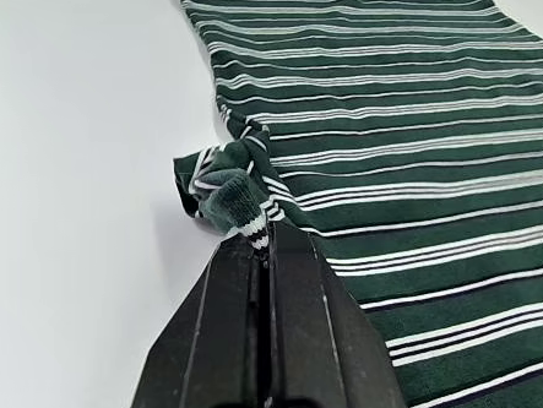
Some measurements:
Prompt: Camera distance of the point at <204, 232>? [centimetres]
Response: 18.0 cm

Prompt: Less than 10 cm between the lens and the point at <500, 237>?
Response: no

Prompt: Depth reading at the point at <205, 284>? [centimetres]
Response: 6.9 cm

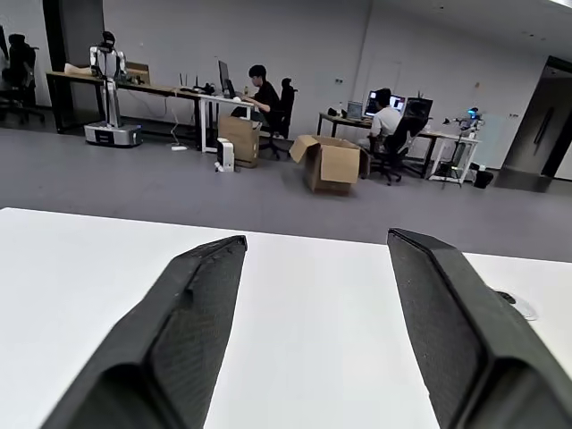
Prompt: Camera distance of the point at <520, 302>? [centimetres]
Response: 41.8 cm

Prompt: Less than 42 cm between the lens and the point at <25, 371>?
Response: yes

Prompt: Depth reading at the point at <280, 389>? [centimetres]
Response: 24.4 cm

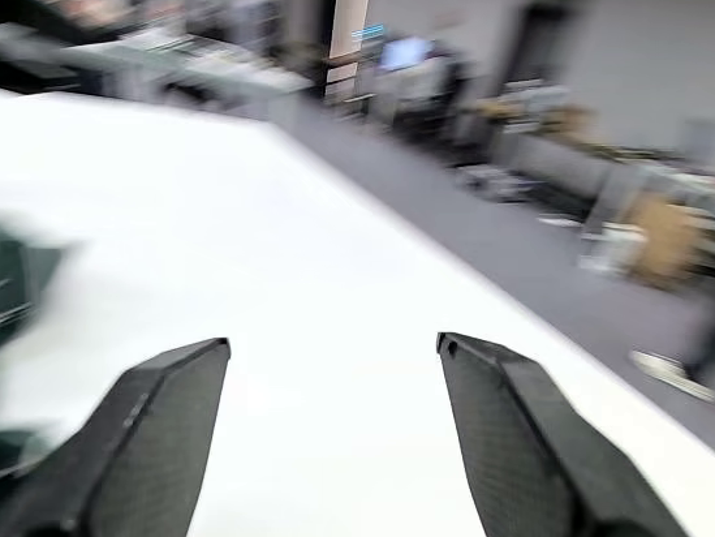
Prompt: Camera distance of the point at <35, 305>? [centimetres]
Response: 23.9 cm

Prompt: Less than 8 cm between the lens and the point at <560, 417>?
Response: yes

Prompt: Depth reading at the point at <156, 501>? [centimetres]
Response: 6.2 cm

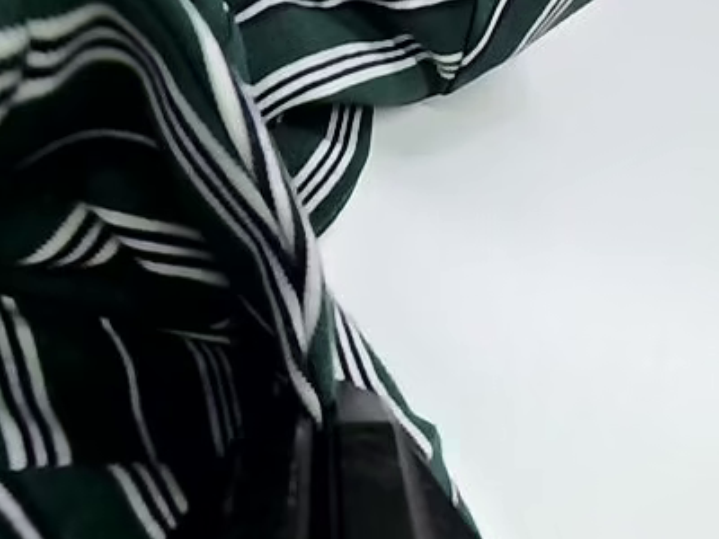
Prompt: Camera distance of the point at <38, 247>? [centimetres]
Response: 9.9 cm

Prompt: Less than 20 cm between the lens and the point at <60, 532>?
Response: yes

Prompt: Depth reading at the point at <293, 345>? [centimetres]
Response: 8.0 cm

